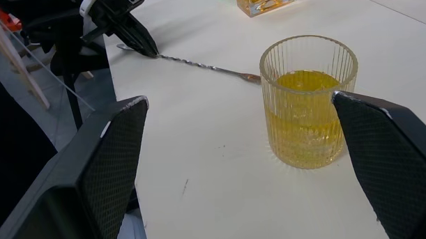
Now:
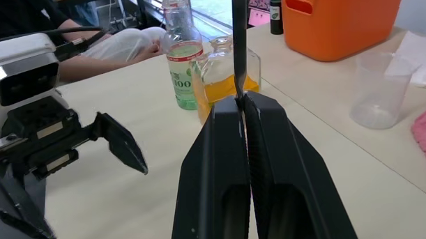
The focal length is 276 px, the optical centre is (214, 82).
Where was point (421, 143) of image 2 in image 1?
out of view
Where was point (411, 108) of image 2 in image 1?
out of view
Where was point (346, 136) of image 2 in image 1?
[382, 4]
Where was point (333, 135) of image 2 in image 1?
[368, 4]
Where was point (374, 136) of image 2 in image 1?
[410, 1]
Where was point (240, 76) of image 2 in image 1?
moved
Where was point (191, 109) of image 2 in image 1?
out of view
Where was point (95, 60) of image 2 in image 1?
out of view
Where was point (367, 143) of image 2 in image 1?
[403, 7]
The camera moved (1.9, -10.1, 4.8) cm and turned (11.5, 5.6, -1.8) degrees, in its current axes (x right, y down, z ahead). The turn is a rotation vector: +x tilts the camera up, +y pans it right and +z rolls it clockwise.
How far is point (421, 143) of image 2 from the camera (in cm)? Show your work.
Match in image 1: out of view, so can't triangulate
Depth by eye ~ 34.6 cm
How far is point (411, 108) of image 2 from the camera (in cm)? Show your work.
Match in image 1: out of view, so can't triangulate
Depth by eye ~ 41.8 cm
